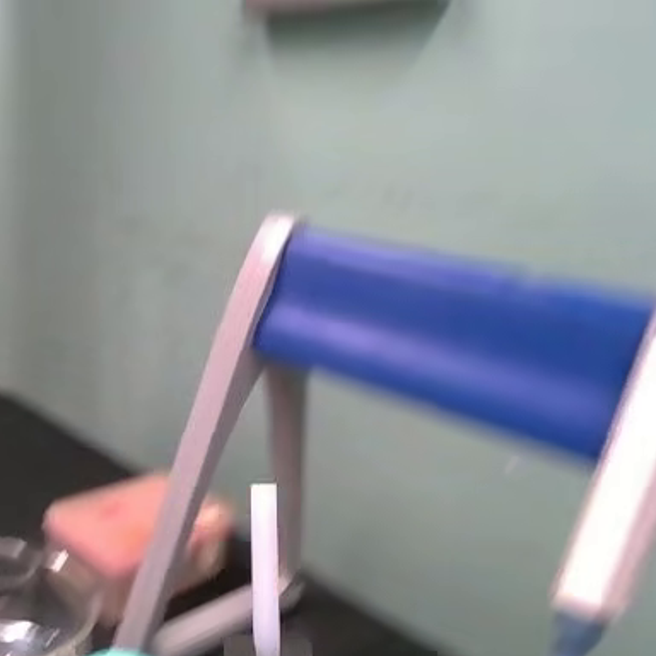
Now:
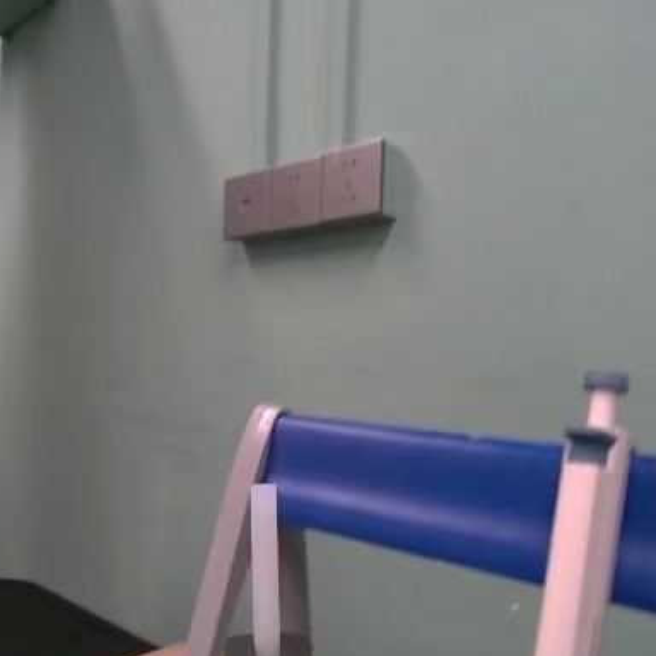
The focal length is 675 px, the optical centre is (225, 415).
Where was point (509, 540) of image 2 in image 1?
[560, 413]
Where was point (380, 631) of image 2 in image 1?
[368, 469]
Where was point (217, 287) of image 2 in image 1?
[229, 75]
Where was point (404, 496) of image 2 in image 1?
[434, 345]
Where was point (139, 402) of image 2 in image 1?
[133, 206]
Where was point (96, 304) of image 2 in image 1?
[89, 87]
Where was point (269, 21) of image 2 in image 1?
out of view
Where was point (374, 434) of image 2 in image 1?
[408, 267]
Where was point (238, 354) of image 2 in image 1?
[246, 158]
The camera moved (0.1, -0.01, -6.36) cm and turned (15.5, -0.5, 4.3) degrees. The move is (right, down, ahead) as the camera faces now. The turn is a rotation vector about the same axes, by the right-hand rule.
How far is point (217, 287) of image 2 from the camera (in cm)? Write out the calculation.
Match in image 1: (229, 75)
Lens distortion: small
Corrected for the turn = (229, 75) rotated by (-15.5, 0.5, -4.3) degrees = (218, 281)
Disparity in y = 281 - 287 = -6 px, too small to triangulate
Estimated depth: about 103.4 cm
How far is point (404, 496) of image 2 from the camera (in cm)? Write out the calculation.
Match in image 1: (434, 345)
Lens distortion: small
Corrected for the turn = (434, 345) rotated by (-15.5, 0.5, -4.3) degrees = (443, 513)
Disparity in x = 443 - 404 = 39 px
Pixels from centre = 443 - 225 = 218 px
Depth = (focal length * move right - pixels from centre * move ahead) / disparity = (675 * 0.1 - 218 * (-6.36)) / 39 = (67.5 - (-1386.48)) / 39 = 1453.98 / 39 = 37.3 cm
